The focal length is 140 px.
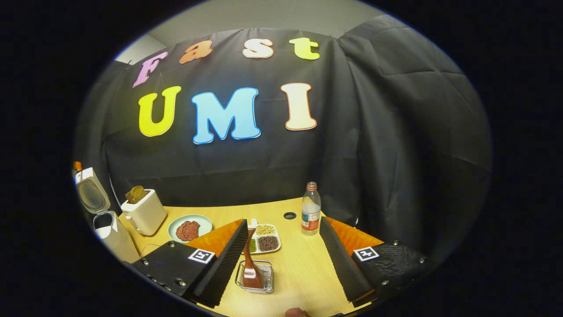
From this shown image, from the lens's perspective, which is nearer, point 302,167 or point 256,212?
point 256,212

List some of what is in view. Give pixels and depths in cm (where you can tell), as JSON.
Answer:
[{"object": "cooker", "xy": [105, 223]}, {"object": "white toaster", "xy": [143, 211]}, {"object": "brown wooden spoon", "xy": [249, 263]}, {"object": "clear water bottle", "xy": [310, 215]}, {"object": "wooden table", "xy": [298, 268], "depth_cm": 28.3}, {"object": "wire chopstick holder", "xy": [269, 281]}]

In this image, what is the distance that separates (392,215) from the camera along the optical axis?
0.460 metres

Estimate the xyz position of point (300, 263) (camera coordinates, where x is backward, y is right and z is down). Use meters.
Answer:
(-0.302, 0.053, 0.330)

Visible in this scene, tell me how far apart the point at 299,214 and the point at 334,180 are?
31.1 cm

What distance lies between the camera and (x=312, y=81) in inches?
27.32

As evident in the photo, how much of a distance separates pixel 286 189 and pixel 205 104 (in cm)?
68.4

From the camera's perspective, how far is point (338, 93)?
68.8 cm

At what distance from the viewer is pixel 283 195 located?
77.6cm

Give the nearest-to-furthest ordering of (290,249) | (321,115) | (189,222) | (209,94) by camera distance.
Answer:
(290,249) → (189,222) → (209,94) → (321,115)

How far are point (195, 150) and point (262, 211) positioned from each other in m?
0.475

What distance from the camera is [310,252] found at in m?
0.341

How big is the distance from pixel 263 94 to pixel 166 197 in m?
0.871

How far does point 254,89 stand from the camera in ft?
2.098

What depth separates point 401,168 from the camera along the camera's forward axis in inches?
18.81

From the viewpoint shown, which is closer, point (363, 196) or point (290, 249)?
point (290, 249)

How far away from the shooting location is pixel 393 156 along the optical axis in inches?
20.10

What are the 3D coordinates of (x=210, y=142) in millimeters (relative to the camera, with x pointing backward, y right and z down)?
(-636, -357, -108)
